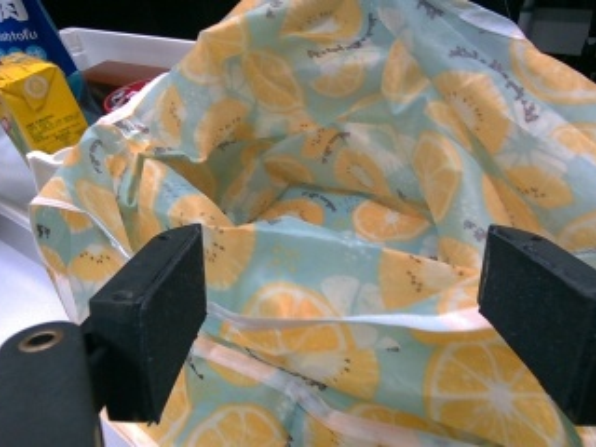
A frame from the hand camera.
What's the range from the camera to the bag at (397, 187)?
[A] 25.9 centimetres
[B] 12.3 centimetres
[A] 25.9 centimetres
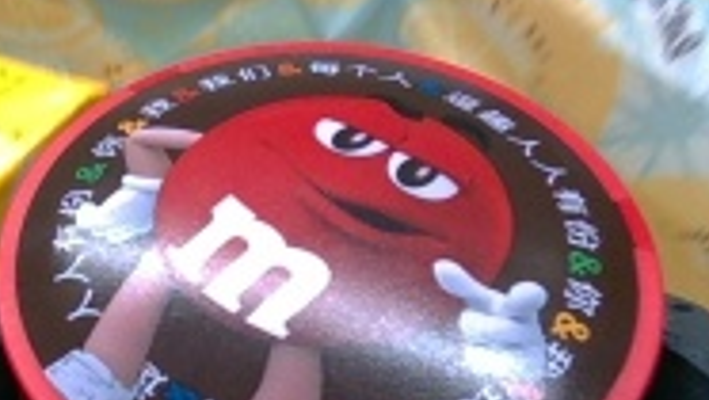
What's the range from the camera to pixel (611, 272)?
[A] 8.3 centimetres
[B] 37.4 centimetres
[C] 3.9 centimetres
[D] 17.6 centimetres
[A] 8.3 centimetres
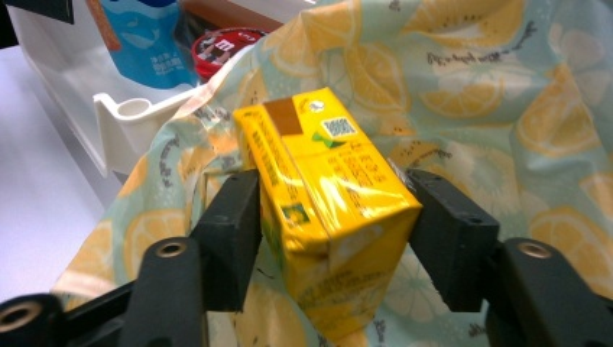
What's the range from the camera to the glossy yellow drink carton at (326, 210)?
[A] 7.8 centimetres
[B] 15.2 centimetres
[A] 7.8 centimetres
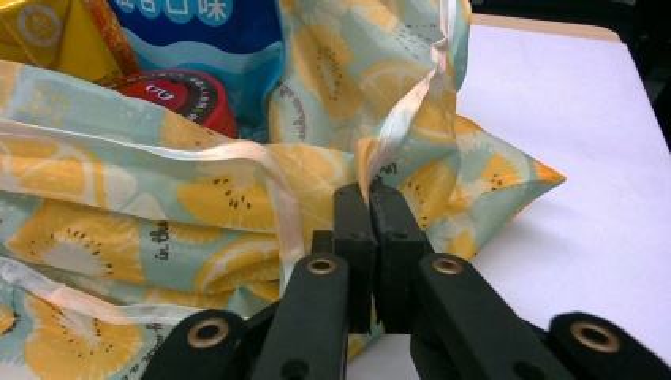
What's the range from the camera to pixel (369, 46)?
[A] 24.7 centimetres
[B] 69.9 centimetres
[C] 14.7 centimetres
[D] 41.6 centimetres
[C] 14.7 centimetres
